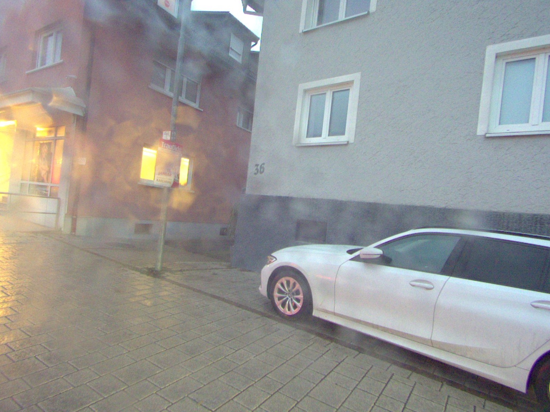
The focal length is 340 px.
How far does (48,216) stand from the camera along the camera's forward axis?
383 inches

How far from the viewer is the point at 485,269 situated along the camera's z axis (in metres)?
3.18

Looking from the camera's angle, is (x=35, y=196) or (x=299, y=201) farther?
(x=35, y=196)

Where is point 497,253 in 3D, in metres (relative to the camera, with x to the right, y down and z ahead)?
(2.05, 0.42, 3.21)

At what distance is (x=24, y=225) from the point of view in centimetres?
956

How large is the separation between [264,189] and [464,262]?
4.91 meters

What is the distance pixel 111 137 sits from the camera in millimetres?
10334

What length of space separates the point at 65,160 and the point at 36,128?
7.67 feet

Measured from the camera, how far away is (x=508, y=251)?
3184 mm

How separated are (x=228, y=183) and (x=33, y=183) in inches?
287

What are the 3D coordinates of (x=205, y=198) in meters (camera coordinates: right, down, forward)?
(-2.92, -0.29, 13.97)

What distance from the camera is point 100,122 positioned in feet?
32.8

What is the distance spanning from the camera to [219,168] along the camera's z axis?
47.9ft

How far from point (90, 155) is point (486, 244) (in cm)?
1008

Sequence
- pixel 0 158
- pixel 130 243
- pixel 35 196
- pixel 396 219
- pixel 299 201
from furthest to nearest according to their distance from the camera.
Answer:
pixel 0 158, pixel 130 243, pixel 35 196, pixel 299 201, pixel 396 219

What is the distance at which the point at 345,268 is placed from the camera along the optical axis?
3.93 m

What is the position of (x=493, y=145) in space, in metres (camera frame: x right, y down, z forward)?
(3.16, -0.85, 5.09)

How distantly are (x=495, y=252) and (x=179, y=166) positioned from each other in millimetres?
5269

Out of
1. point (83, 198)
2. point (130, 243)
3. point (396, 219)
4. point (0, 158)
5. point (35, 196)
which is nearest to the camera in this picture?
point (396, 219)

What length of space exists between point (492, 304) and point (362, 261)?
1242mm

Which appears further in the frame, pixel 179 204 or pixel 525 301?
pixel 179 204

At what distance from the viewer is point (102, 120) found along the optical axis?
397 inches

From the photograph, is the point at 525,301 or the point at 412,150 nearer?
the point at 525,301
